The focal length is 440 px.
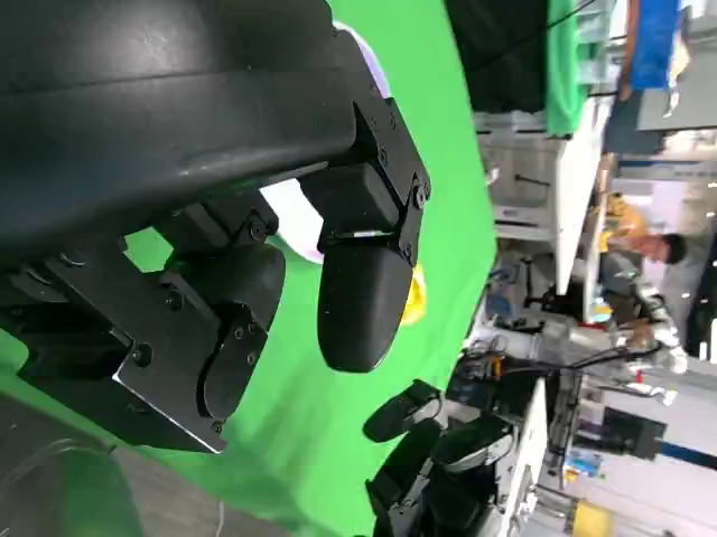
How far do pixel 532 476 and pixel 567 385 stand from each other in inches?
54.01

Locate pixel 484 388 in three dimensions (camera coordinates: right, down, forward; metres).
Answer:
(0.658, 0.656, 2.422)

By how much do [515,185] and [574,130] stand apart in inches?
96.65

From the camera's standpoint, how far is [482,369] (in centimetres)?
259.1

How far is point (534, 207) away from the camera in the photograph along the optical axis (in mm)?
1298

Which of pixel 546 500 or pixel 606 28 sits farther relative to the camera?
pixel 546 500

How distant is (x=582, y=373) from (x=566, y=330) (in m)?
0.301

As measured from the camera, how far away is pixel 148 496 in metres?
1.117

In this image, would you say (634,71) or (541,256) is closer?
(634,71)

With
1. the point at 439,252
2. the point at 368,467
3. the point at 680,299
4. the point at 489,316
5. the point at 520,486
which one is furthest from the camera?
the point at 680,299

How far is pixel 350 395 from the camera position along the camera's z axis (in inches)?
18.57

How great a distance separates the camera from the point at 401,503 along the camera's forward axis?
0.254 meters

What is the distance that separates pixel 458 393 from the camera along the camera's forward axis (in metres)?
2.438

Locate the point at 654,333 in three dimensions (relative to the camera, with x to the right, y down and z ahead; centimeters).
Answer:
(140.1, 31.0, 211.1)

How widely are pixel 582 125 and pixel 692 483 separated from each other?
2.668 metres

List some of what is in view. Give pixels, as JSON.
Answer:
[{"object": "person", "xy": [643, 241]}]

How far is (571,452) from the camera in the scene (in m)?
2.804

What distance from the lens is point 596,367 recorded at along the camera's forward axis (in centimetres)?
248.4
